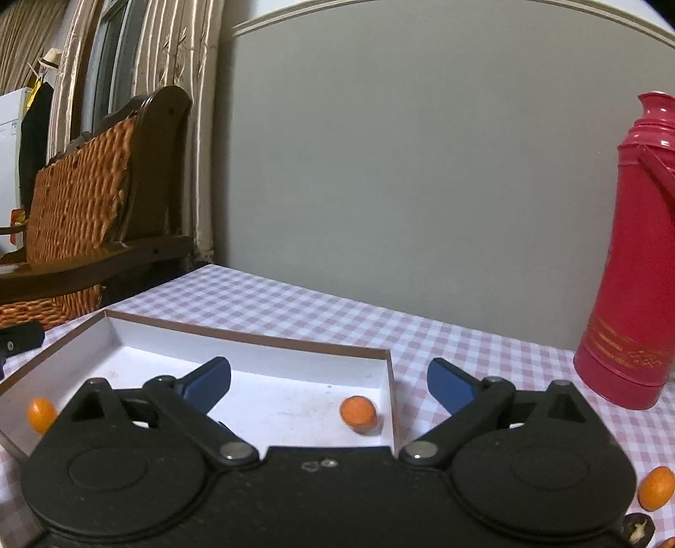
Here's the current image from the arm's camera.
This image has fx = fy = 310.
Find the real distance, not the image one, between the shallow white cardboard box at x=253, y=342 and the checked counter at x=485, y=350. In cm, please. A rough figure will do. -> Roughly 28 cm.
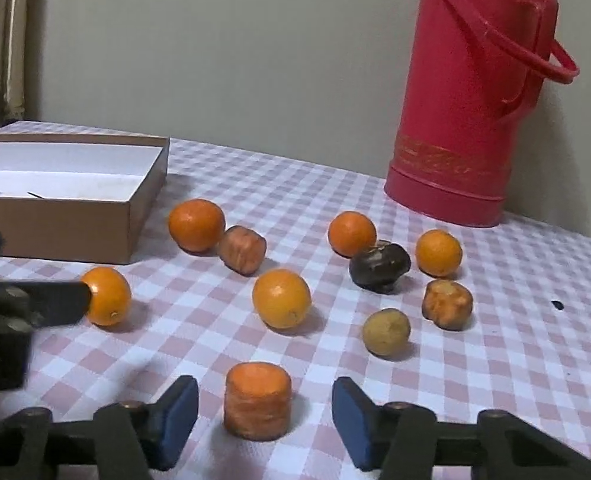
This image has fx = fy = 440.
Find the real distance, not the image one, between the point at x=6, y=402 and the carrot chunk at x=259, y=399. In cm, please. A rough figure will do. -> Roughly 11 cm.
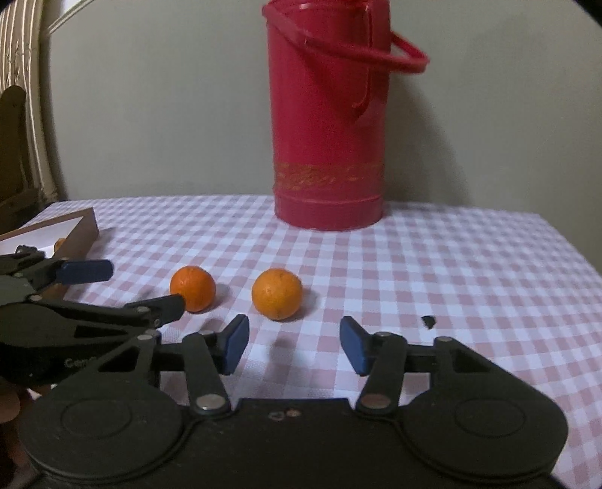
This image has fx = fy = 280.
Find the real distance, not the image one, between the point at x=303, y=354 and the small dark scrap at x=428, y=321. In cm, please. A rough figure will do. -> Roughly 10 cm.
